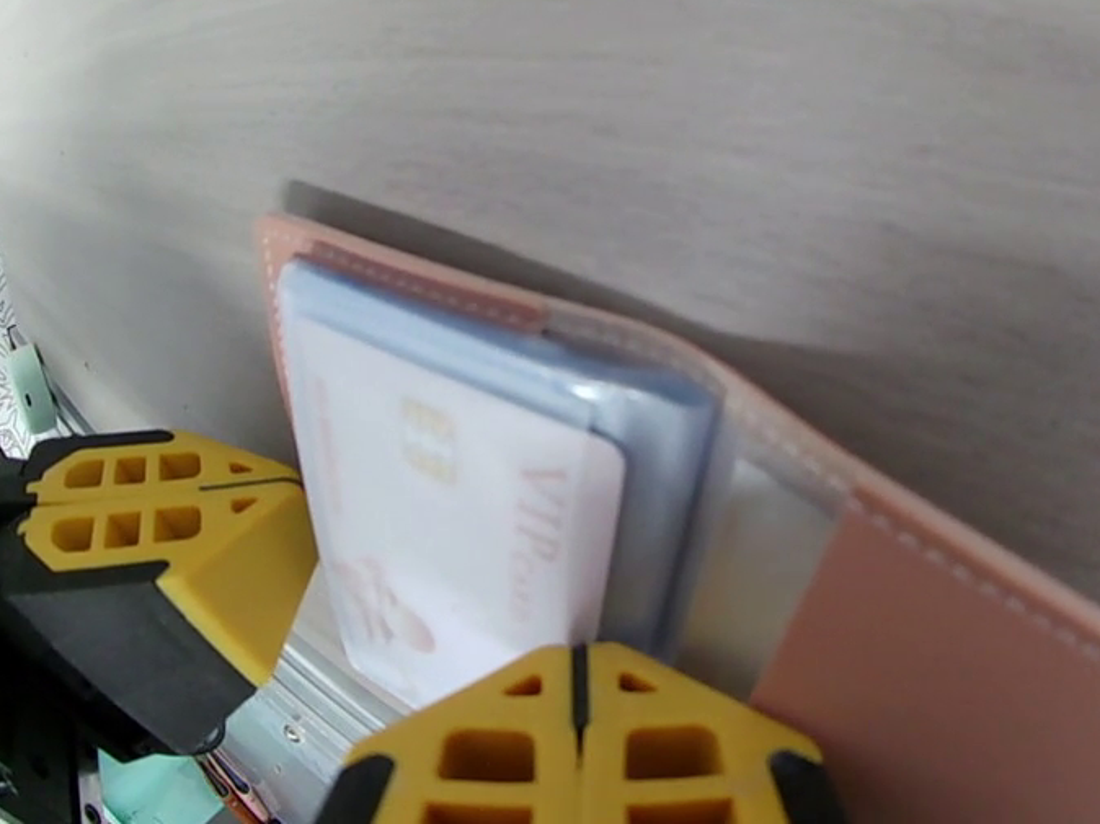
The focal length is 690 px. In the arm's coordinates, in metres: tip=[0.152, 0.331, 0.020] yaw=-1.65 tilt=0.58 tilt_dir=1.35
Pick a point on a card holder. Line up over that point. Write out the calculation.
Card holder: at (963, 687)
Spot straight below the gripper: (645, 631)
Gap right in the picture ≈ 0.045 m
Gap up in the picture ≈ 0.025 m, ignoring height (the point only appears below the landing spot because of the viewpoint)
Picture right, in the arm's axes = (cos(yaw), sin(yaw)) = (cos(-1.65), sin(-1.65)) = (-0.079, -0.997)
Picture up, in the arm's axes = (-sin(yaw), cos(yaw)) = (0.997, -0.079)
Move = gap right × picture right + gap up × picture up = 0.045 × (-0.079, -0.997) + 0.025 × (0.997, -0.079) = (0.021, -0.047) m
Target = tip + move = (0.152, 0.331) + (0.021, -0.047) = (0.173, 0.284) m
Length of the move = √(0.021² + (-0.047)²) = 0.051 m
Lined up before moving (within 0.02 m)? 0.051 ≥ 0.02, so no
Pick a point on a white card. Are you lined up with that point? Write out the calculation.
White card: at (464, 508)
Spot straight below the gripper: (645, 631)
Gap right in the picture ≈ -0.020 m
Gap up in the picture ≈ 0.025 m
Picture right, in the arm's axes = (cos(yaw), sin(yaw)) = (cos(-1.65), sin(-1.65)) = (-0.079, -0.997)
Picture up, in the arm's axes = (-sin(yaw), cos(yaw)) = (0.997, -0.079)
Move = gap right × picture right + gap up × picture up = -0.020 × (-0.079, -0.997) + 0.025 × (0.997, -0.079) = (0.027, 0.018) m
Target = tip + move = (0.152, 0.331) + (0.027, 0.018) = (0.179, 0.349) m
Length of the move = √(0.027² + 0.018²) = 0.032 m
Lined up (within 0.02 m)? 0.032 ≥ 0.02, so no
